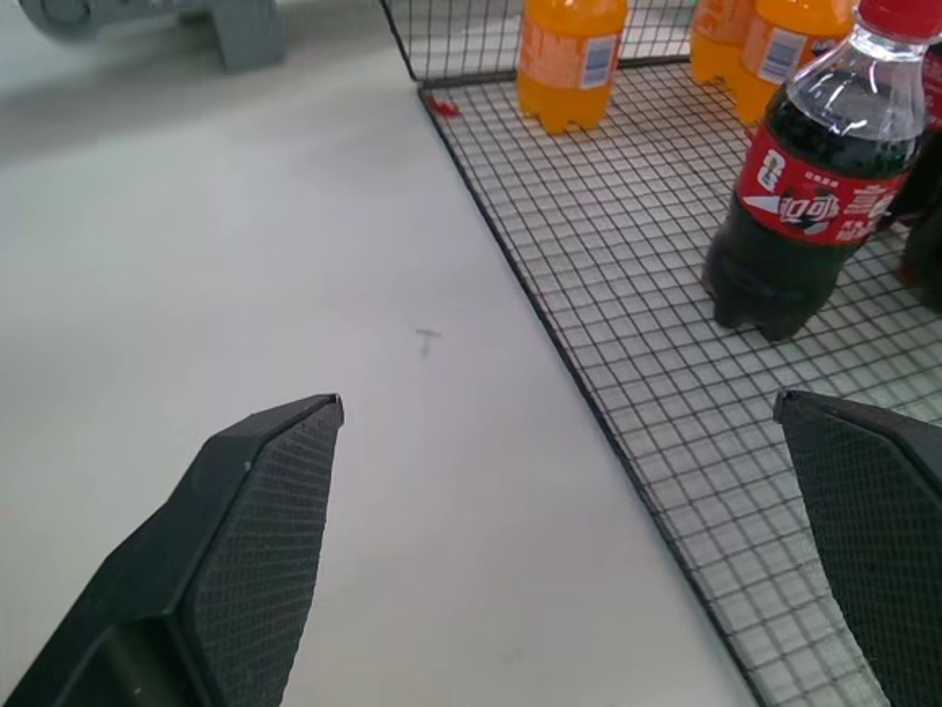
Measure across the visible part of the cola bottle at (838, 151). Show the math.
True span ≈ 6.0 cm
Edges: (764, 117), (902, 181)
Span in pixels = sqrt((902 - 764)^2 + (181 - 117)^2) = 152 px
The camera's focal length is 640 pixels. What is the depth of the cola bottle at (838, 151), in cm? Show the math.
Distance = focal length * true span / span in pixels = 640 * 6.0 / 152 = 25.3 cm
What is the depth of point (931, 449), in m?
0.07
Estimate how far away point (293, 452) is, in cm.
8.1
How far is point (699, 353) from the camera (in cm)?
30.8
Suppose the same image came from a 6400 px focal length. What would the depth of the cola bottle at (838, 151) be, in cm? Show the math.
Distance = focal length * true span / span in pixels = 6400 * 6.0 / 152 = 252.6 cm
